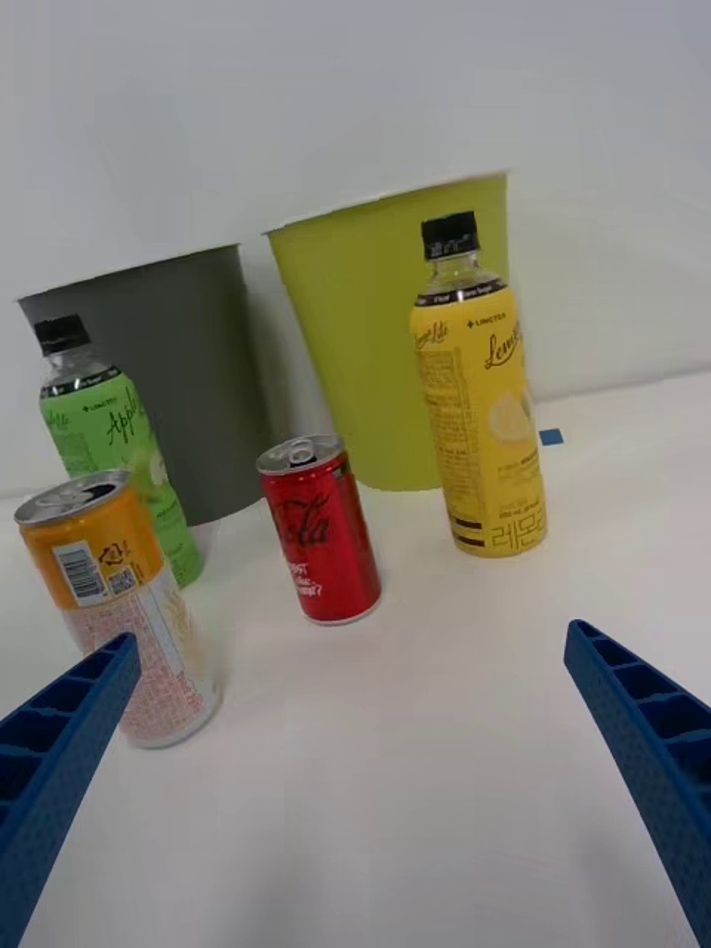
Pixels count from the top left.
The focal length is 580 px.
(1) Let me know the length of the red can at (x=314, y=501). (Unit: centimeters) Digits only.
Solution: 11.4
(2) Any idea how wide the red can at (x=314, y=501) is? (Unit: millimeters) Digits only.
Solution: 49
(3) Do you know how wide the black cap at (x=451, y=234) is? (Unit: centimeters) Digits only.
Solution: 2.8
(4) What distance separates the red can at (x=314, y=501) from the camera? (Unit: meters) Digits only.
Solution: 0.317
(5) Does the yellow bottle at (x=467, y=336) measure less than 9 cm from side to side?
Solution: yes
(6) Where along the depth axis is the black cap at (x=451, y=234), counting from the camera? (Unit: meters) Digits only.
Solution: 0.314
